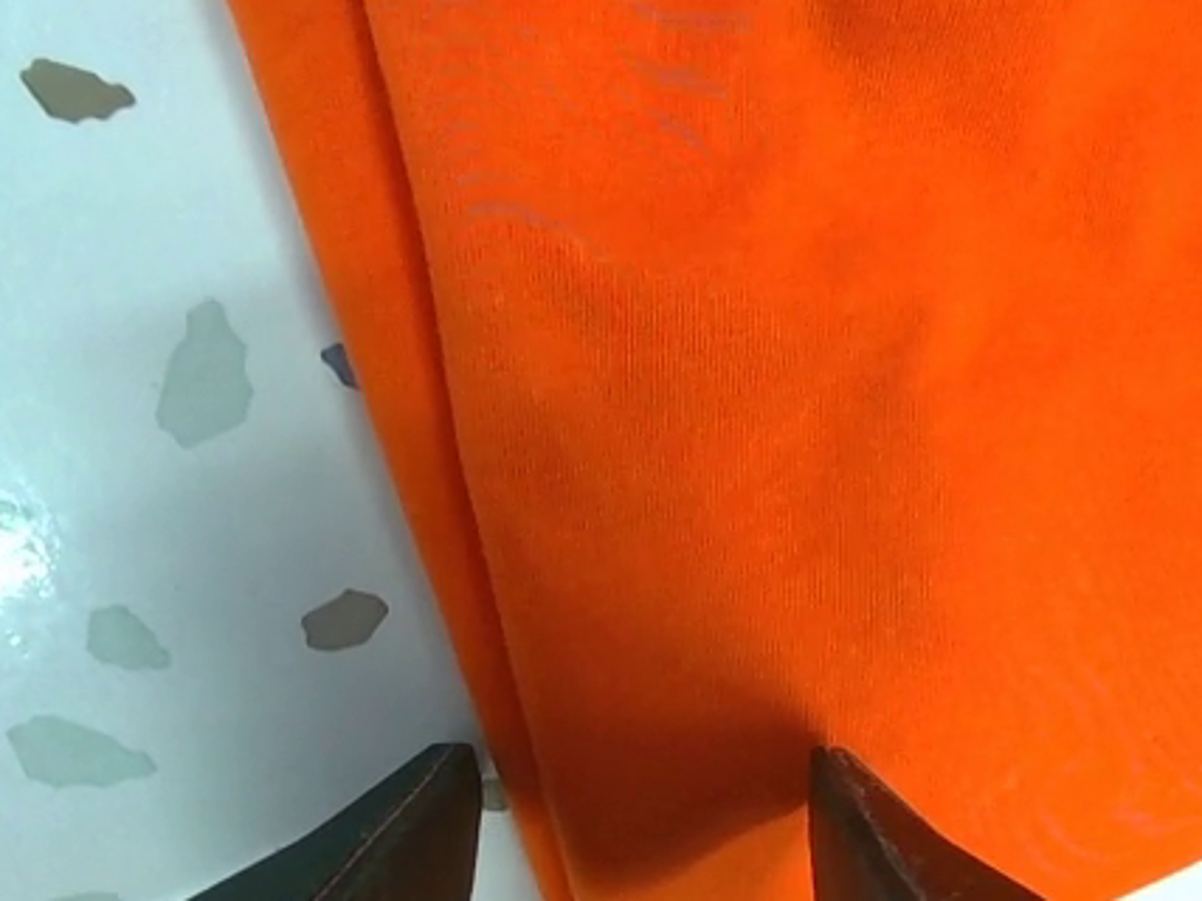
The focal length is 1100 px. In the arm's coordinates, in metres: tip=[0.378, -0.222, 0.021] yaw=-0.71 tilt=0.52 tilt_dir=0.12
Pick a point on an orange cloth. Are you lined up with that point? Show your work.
Orange cloth: pixel (992, 347)
Where the gripper would land: (633, 755)
Error right in the image: about 0.052 m
Error up in the image: about 0.051 m
Image right, in the arm's axes = (cos(yaw), sin(yaw)) = (cos(-0.71), sin(-0.71)) = (0.758, -0.652)
Image up, in the arm's axes = (-sin(yaw), cos(yaw)) = (0.652, 0.758)
Move = error right * image right + error up * image up = 0.052 * (0.758, -0.652) + 0.051 * (0.652, 0.758) = (0.073, 0.005) m
New position = tip + move = (0.378, -0.222) + (0.073, 0.005) = (0.451, -0.217) m
Distance to move = sqrt(0.073^2 + 0.005^2) = 0.073 m
Lined up (within 0.02 m)? 0.073 >= 0.02, so no
